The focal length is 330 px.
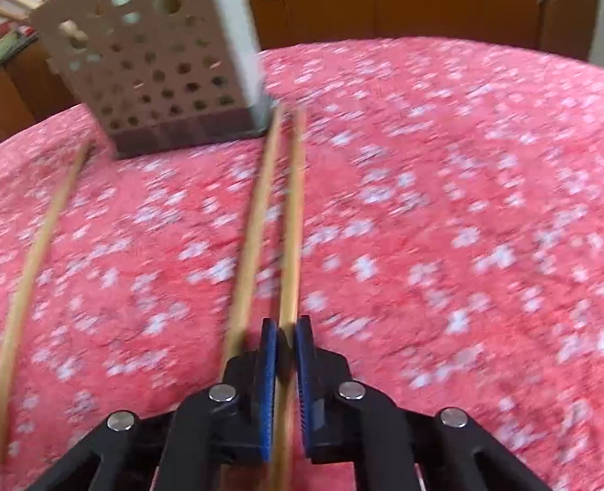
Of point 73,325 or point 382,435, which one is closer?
point 382,435

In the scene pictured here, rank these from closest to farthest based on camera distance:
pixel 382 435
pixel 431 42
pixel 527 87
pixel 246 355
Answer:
pixel 382 435 → pixel 246 355 → pixel 527 87 → pixel 431 42

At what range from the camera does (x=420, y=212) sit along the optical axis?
0.513 ft

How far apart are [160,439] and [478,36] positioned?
1618 mm

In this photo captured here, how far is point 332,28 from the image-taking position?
1.145 metres

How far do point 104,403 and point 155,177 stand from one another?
146 millimetres

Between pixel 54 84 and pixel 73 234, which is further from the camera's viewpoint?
pixel 54 84

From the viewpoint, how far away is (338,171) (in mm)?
181

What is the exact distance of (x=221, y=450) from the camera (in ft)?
0.212

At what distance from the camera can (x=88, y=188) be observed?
0.215 m

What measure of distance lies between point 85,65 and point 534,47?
5.668 ft

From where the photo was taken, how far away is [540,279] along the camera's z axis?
0.124m

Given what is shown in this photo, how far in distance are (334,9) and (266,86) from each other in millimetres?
1161

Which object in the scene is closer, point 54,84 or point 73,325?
point 73,325

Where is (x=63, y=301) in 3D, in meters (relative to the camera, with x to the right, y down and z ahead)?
(-0.140, 0.034, 0.156)

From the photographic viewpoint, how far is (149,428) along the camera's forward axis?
0.066 m

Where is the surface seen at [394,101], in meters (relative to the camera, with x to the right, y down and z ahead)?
(0.068, -0.103, 0.216)

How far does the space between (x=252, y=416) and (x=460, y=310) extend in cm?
9.5

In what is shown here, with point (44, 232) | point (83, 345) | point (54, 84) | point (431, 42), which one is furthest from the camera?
point (54, 84)

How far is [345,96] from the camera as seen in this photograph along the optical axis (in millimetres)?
227

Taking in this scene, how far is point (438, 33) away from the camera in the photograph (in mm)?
1108

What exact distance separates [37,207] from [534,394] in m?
0.359

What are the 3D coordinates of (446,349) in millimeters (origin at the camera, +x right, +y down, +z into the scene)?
(57, 41, 117)
